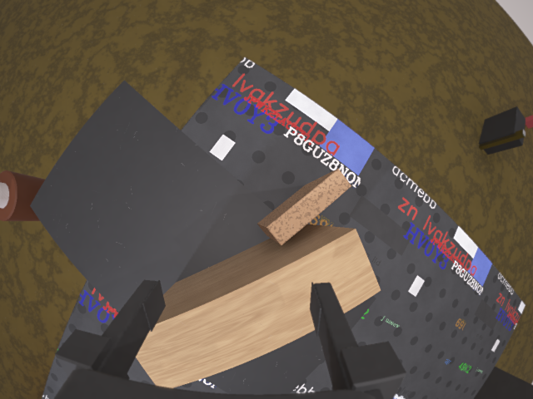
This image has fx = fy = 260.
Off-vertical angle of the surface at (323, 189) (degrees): 90
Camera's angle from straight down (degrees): 7
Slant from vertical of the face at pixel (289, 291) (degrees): 90
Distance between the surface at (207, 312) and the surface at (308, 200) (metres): 0.13
